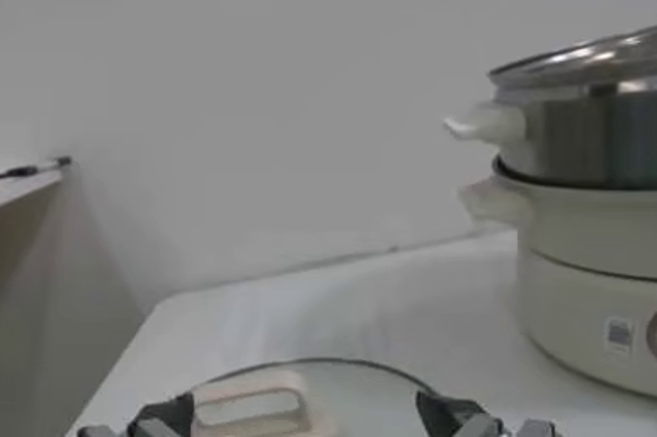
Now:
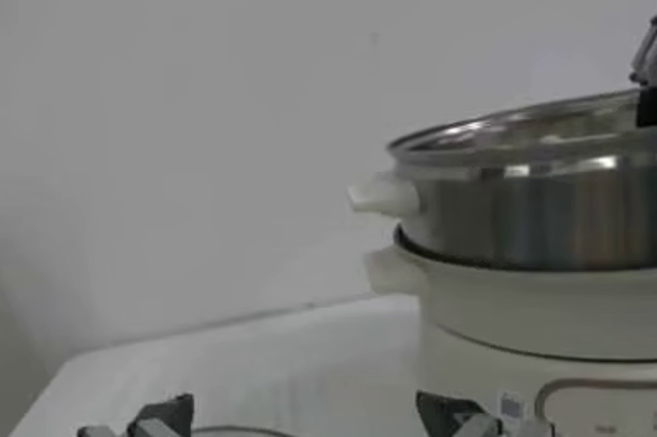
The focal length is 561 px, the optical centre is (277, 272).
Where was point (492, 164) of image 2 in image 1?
[604, 80]
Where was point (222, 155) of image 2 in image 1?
[306, 98]
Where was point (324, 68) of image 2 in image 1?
[412, 3]
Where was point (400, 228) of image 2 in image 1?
[500, 159]
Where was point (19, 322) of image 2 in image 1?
[115, 266]
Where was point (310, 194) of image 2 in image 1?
[396, 136]
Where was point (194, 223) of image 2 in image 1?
[279, 168]
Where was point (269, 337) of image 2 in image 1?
[355, 279]
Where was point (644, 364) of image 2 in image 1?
out of view
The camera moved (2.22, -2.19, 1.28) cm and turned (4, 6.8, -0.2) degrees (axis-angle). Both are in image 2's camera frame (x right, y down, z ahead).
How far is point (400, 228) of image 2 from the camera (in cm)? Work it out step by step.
Same point in image 1: (500, 159)
Lens distortion: small
Corrected for the turn = (500, 159) rotated by (-4, -6.8, 0.2) degrees = (424, 203)
Shift in y = 203 - 228 = -25 px
Pixels from centre = 203 - 272 = -69 px
Depth = (focal length · move down - pixels from centre · move ahead) / shift = (561 · (-2.19) - (-69) · 1.28) / (-25) = (-1228.59 - (-88.32)) / (-25) = -1140.27 / (-25) = 45.6 cm
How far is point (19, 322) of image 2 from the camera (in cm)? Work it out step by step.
Same point in image 1: (115, 266)
Lens distortion: small
Corrected for the turn = (115, 266) rotated by (-4, -6.8, 0.2) degrees = (40, 305)
Shift in x = 40 - 19 = 21 px
Pixels from centre = 40 - 277 = -237 px
Depth = (focal length · move right - pixels from centre · move ahead) / shift = (561 · 2.22 - (-237) · 1.28) / 21 = (1245.42 - (-303.36)) / 21 = 1548.78 / 21 = 73.8 cm
